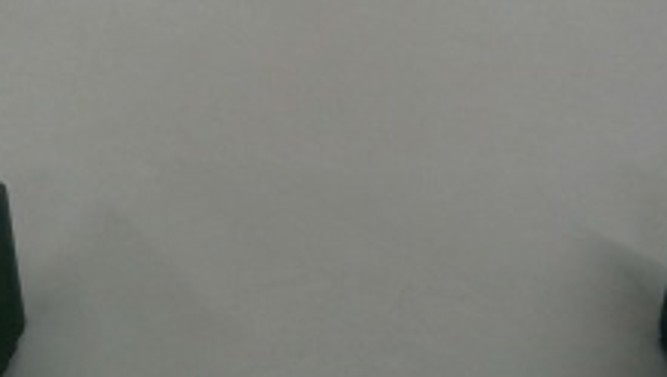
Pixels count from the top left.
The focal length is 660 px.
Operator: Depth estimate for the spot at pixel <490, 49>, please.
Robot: approximately 12.1 centimeters
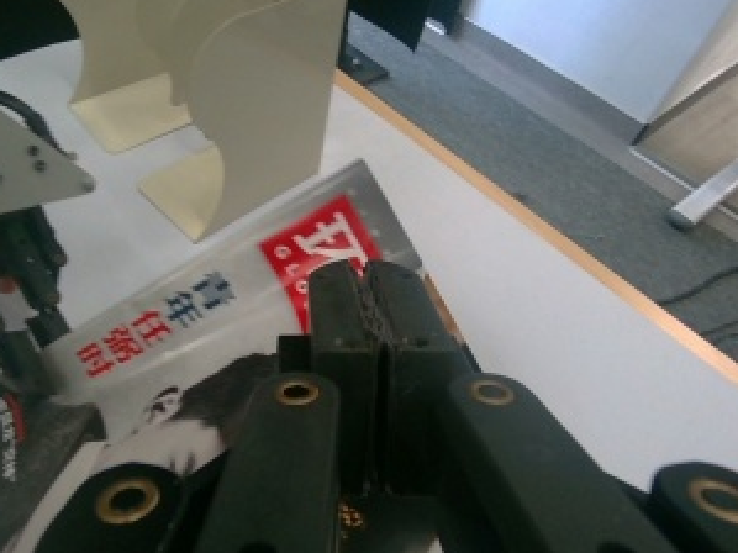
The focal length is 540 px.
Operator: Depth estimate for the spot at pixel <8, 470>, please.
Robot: approximately 28.0 centimeters
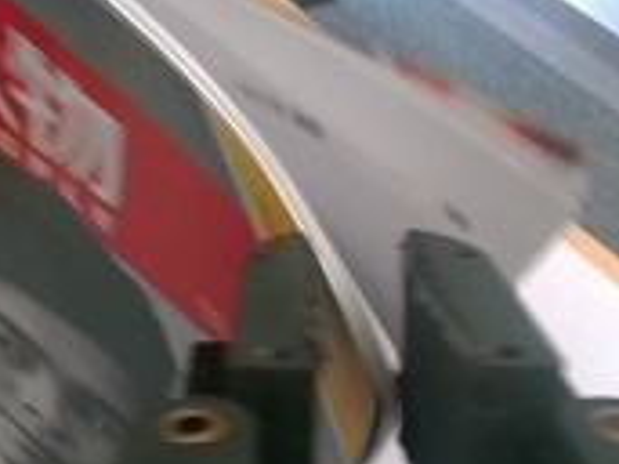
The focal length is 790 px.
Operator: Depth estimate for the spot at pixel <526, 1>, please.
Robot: approximately 191.7 centimeters
